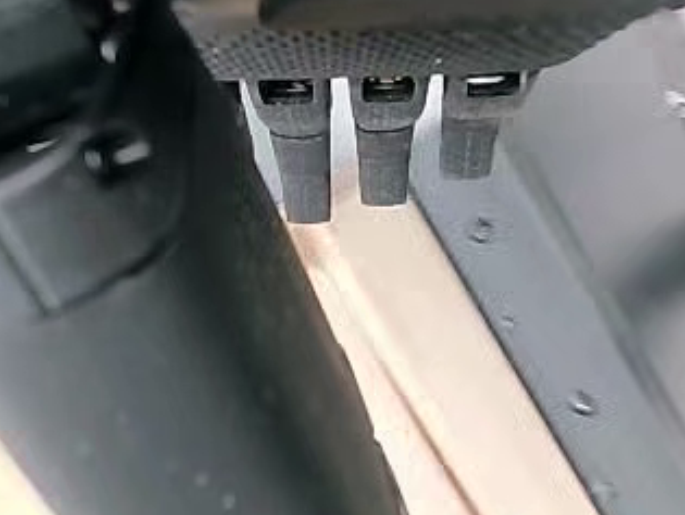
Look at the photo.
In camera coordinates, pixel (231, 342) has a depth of 59 millimeters.
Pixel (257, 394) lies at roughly 61 millimeters from the camera.
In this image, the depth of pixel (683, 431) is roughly 286 millimeters.
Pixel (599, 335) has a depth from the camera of 265 millimeters.
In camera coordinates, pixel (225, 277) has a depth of 58 millimeters.
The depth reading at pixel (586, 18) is 65 millimeters.
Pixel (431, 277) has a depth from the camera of 264 millimeters.
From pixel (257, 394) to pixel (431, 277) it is 208 millimeters.
